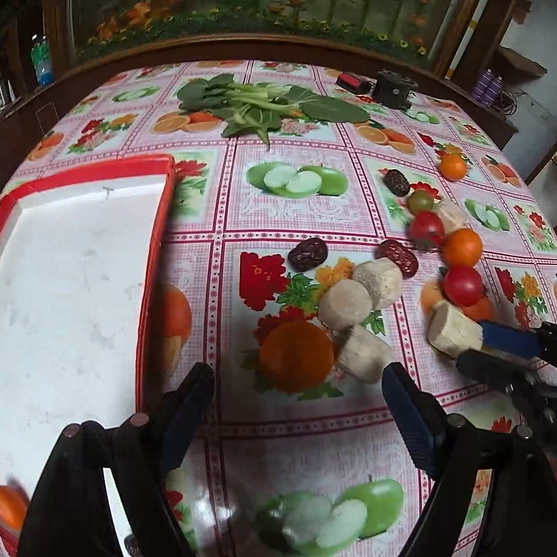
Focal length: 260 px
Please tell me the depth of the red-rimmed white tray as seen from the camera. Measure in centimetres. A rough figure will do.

15cm.

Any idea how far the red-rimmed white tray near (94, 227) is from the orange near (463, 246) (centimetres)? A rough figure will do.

29cm.

